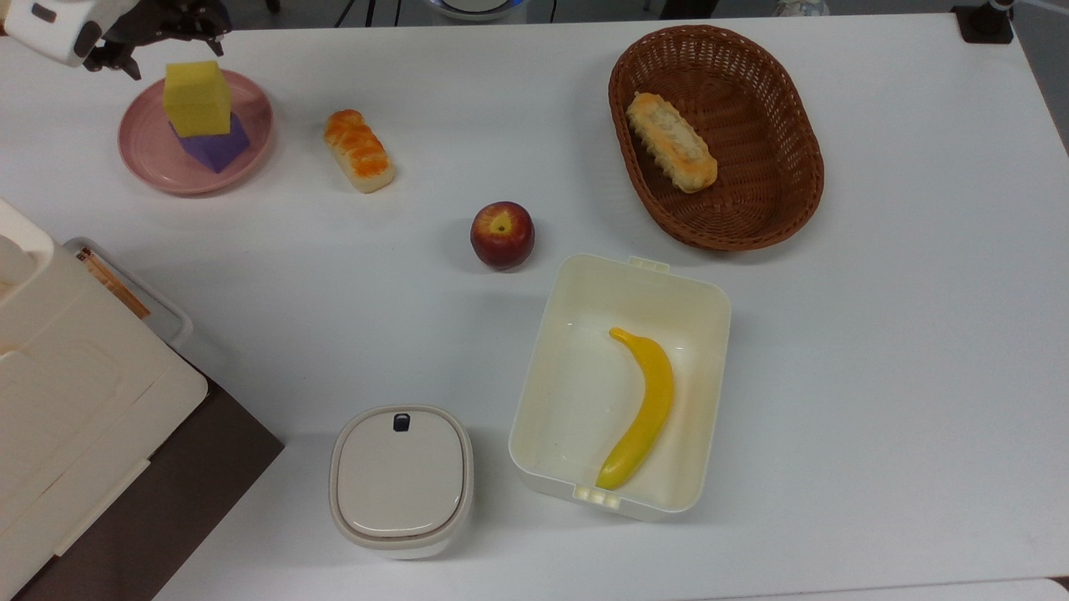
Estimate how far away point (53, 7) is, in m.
0.611
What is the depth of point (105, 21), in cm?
63.6
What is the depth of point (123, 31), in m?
0.682
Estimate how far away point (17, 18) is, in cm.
61.5
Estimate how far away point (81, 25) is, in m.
0.615
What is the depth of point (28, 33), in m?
0.616
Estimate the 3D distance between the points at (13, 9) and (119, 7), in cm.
7.9
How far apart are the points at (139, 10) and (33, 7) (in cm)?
8.2
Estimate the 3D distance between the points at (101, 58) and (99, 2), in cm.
16.9
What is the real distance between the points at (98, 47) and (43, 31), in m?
0.158
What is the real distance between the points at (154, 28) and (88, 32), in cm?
8.2
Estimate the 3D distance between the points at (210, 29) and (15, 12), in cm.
19.0
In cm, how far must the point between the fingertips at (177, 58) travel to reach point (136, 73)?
4.5
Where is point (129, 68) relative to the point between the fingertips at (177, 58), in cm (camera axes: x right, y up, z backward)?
-3.6, -2.0, 3.1
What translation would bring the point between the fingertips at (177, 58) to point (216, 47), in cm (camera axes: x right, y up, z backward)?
5.0, 0.6, 1.6
